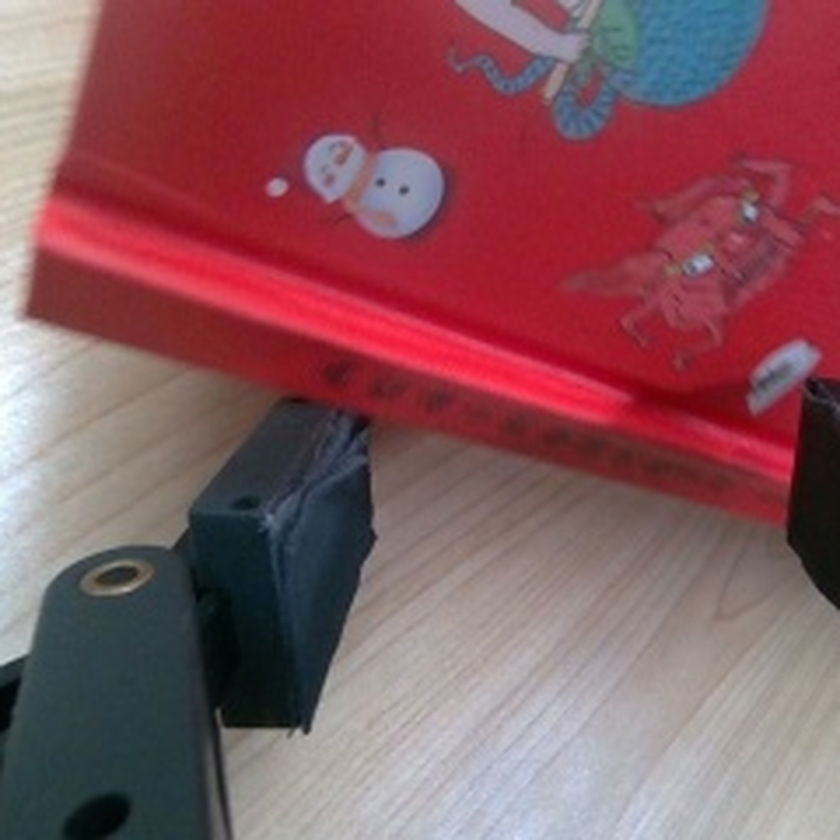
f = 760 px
If we keep only the pixel columns to the right of the snowman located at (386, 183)'s center, is the red hardcover picture book's center kept? -> yes
Hauling the snowman over to the red hardcover picture book, which side of the snowman is the leading side, left or right? -> right
